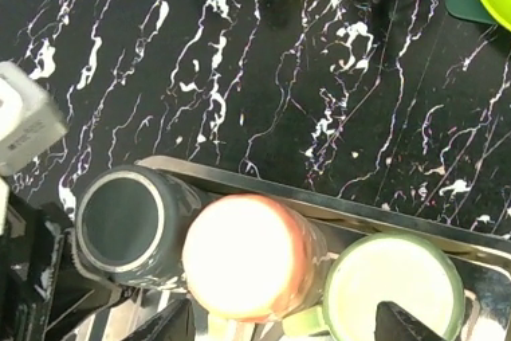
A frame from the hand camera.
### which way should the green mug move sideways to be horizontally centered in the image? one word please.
Left.

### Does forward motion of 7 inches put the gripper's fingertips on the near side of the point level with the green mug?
No.

